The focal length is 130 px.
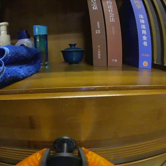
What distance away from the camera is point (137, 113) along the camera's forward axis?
12.7cm

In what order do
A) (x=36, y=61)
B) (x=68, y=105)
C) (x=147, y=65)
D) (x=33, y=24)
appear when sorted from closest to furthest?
(x=68, y=105)
(x=36, y=61)
(x=147, y=65)
(x=33, y=24)

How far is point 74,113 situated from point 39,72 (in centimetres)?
14.7

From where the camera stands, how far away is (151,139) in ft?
0.461

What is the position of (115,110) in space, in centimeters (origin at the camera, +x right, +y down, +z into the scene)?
(3.4, 3.1, 12.4)

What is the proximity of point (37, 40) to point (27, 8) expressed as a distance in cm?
24.8

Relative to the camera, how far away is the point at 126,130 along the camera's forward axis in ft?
0.432

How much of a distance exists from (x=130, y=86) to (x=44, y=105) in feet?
0.312

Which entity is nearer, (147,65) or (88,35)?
(147,65)

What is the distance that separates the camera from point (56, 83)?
0.147 meters

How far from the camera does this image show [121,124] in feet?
0.422

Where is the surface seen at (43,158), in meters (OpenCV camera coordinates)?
(-0.035, 0.079, 0.092)

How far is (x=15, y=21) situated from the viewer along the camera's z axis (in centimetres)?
39.5

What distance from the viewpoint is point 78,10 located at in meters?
0.411

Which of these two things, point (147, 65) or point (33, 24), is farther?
point (33, 24)

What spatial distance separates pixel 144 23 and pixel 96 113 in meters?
0.311

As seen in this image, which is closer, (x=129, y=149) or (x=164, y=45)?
(x=129, y=149)

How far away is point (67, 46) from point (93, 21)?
18.4 centimetres

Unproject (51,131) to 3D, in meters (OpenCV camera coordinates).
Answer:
(-0.032, 0.059, 0.122)

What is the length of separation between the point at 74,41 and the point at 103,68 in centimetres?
22.5

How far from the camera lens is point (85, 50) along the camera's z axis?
0.457 meters

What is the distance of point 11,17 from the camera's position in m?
0.387

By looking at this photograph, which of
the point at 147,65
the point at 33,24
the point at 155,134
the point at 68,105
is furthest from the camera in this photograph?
the point at 33,24
